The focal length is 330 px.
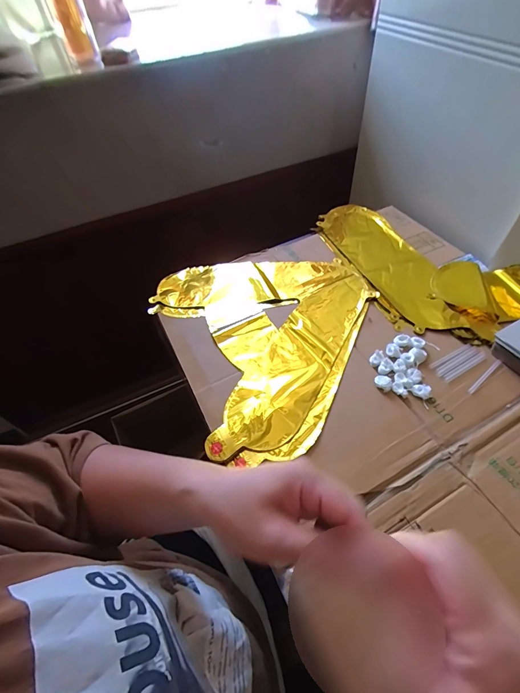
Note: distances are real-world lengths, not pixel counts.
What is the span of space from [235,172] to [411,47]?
1.701 ft

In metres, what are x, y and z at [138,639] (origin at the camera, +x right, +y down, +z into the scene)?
(-0.077, 0.186, 0.210)

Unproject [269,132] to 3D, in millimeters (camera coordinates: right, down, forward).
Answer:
(27, -623, 962)

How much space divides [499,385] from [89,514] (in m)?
0.530

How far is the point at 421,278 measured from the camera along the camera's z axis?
601 mm

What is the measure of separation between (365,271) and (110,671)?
24.43 inches

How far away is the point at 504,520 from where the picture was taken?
36.4cm

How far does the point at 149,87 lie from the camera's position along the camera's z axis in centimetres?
63.9

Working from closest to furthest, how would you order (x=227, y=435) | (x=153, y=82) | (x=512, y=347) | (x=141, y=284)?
(x=227, y=435)
(x=512, y=347)
(x=153, y=82)
(x=141, y=284)

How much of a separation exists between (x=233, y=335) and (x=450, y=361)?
333 millimetres

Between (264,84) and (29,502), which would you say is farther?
(264,84)

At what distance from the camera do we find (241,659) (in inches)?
13.19

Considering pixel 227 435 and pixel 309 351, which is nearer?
pixel 227 435

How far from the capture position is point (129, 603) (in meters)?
0.223

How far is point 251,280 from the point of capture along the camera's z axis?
2.043 ft

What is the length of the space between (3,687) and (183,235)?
99.8 cm

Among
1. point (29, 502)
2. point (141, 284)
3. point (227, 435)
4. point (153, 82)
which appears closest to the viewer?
point (29, 502)

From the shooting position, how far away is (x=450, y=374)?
0.481 meters

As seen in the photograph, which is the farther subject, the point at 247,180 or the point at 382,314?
the point at 247,180

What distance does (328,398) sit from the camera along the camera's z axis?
0.461 metres

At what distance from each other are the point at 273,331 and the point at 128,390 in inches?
41.91

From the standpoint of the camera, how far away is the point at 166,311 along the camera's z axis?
606 mm

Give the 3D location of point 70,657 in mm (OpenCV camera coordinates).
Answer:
(-103, 169, 180)
